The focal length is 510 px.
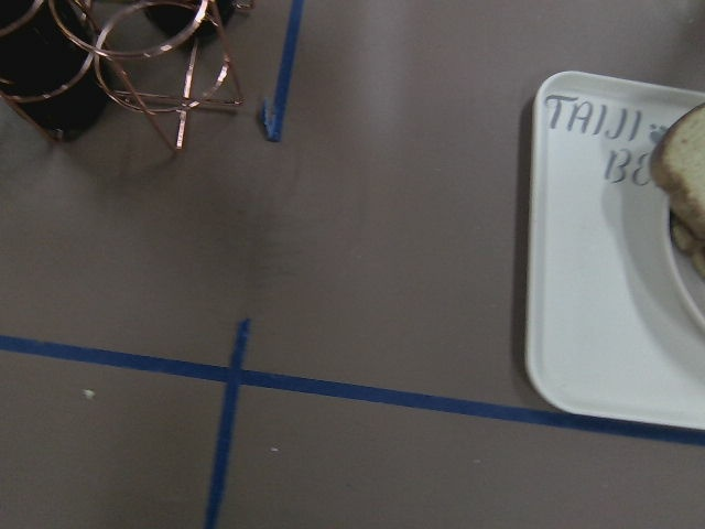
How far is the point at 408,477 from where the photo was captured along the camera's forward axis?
0.34 meters

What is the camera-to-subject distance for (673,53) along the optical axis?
1.432 feet

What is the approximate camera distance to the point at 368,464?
0.34 metres

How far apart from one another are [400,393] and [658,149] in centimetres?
25.4

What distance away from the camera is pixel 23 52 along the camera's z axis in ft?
1.02

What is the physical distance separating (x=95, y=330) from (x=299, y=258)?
0.484 ft

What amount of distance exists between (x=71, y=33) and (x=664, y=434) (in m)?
0.48

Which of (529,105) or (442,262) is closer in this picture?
(442,262)

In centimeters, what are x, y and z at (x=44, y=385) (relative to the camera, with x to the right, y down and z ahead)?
(-20.6, 7.8, 34.1)

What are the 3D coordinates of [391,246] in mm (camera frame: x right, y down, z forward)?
(29, -16, 379)

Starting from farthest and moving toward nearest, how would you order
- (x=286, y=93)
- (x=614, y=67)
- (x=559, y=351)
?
(x=614, y=67), (x=286, y=93), (x=559, y=351)

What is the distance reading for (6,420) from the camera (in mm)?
334

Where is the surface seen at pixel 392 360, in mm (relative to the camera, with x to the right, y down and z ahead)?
(28, 66, 360)

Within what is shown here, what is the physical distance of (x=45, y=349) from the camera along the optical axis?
1.135 feet

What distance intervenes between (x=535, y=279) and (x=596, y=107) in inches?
6.24

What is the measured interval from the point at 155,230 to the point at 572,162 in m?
0.32

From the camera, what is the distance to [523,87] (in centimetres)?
41.8

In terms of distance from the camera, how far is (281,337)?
0.36m

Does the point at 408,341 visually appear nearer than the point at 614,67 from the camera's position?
Yes

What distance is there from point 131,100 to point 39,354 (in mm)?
197

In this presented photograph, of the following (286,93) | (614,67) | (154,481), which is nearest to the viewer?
(154,481)

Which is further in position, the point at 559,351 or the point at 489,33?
the point at 489,33

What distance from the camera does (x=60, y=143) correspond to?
38.0 centimetres
